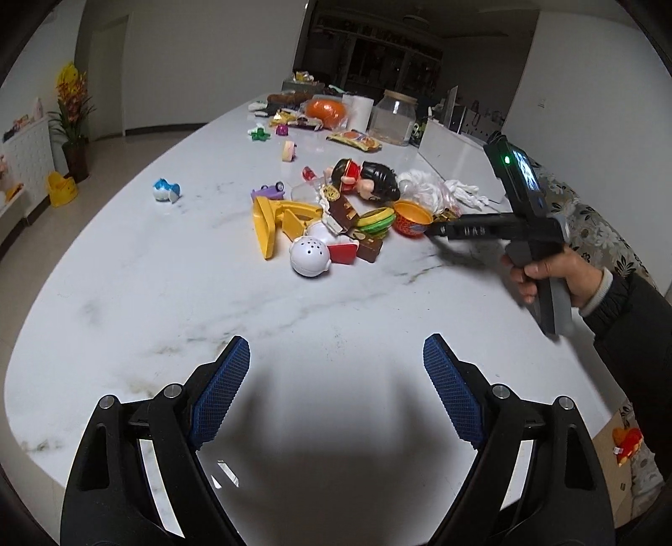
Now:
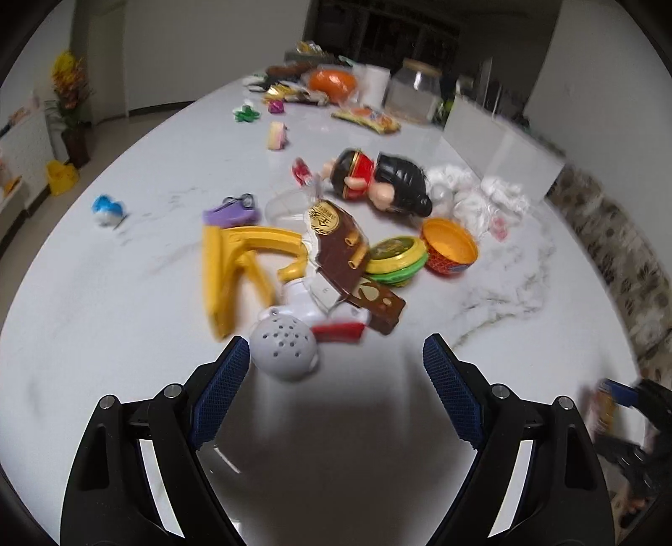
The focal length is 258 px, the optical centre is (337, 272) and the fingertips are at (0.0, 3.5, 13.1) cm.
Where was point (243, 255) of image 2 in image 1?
[283, 212]
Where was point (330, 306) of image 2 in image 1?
[338, 232]
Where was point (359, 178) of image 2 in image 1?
[350, 177]
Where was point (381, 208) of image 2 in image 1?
[365, 197]
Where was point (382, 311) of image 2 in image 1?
[368, 244]
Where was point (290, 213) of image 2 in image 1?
[305, 198]
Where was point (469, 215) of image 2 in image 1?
[424, 193]
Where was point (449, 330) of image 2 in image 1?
[414, 265]
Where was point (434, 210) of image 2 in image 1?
[401, 195]
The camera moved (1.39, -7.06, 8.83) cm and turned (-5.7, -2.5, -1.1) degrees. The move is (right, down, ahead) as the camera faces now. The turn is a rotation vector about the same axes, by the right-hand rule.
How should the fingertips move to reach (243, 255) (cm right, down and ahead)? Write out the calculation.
In image 1: (283, 212)
Lens distortion: small
With the camera's turn undone = (283, 212) rotated by (5.7, 2.5, 1.1) degrees = (295, 184)
Parallax in y = 184 - 255 = -71 px
Pixels from centre = 184 - 272 = -88 px
Depth = (focal length · move down - pixels from centre · move ahead) / parallax = (258 · (-7.06) - (-88) · 8.83) / (-71) = (-1821.48 - (-777.04)) / (-71) = -1044.44 / (-71) = 14.7 cm
Right of the camera ≈ -5.6 cm
Down from the camera ≈ -1.0 cm
From the fingertips = (right, down, depth) - fingertips = (-5.6, -1.0, 14.7) - (0.0, 3.5, 13.1) = (-5.6, -4.5, 1.6) cm
Would the fingertips close on that exact spot? no
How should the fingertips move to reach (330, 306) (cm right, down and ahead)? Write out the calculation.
In image 1: (338, 232)
Lens distortion: small
With the camera's turn undone = (338, 232) rotated by (5.7, 2.5, 1.1) degrees = (350, 205)
Parallax in y = 205 - 306 = -101 px
Pixels from centre = 205 - 272 = -67 px
Depth = (focal length · move down - pixels from centre · move ahead) / parallax = (258 · (-7.06) - (-67) · 8.83) / (-101) = (-1821.48 - (-591.61)) / (-101) = -1229.87 / (-101) = 12.2 cm
Right of the camera = (x - centre x) · depth / focal length = (330 - 337) · 12.2 / 258 = -0.3 cm
Down from the camera = (y - centre y) · depth / focal length = (306 - 272) · 12.2 / 258 = 1.6 cm
From the fingertips = (right, down, depth) - fingertips = (-0.3, 1.6, 12.2) - (0.0, 3.5, 13.1) = (-0.3, -1.9, -0.9) cm
Would the fingertips close on that exact spot? no
